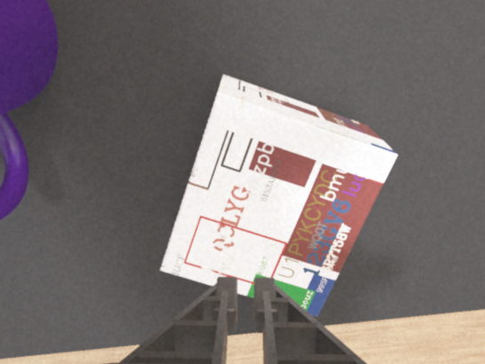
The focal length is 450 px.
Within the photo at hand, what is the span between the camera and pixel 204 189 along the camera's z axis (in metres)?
0.185

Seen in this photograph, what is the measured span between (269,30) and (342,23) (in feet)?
0.110

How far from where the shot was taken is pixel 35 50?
0.623 ft

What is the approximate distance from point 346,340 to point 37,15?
1328 mm

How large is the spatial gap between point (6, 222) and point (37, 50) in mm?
103

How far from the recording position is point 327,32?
212 mm

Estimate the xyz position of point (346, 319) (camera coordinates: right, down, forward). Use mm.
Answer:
(62, 82, 269)

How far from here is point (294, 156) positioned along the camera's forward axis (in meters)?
0.180

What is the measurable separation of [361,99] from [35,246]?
19.1cm

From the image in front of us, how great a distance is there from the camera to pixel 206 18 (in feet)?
0.687

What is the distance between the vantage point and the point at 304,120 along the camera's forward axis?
179mm

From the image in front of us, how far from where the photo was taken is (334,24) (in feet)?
0.690

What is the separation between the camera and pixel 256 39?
21.3 cm

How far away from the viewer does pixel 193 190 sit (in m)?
0.185

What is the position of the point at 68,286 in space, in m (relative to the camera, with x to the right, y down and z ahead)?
(-0.100, 0.060, 0.261)

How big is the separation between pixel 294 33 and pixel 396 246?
0.127 metres

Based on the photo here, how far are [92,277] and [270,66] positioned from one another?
0.153m

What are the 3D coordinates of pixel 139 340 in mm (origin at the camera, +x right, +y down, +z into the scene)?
(-62, 96, 275)
